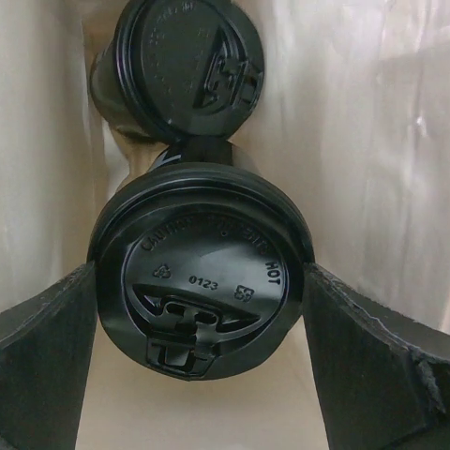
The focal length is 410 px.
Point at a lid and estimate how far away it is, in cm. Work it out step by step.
Pixel: (186, 42)
Opposite edges: (117, 71), (262, 71)
Size in pixels = 262 - 117 = 145 px
Real size ≈ 7.6 cm
Depth = focal length * real size / size in pixels = 410 * 7.6 / 145 = 21.5 cm
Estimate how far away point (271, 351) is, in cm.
15.5
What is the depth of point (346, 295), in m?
0.11
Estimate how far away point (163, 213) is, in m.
0.13
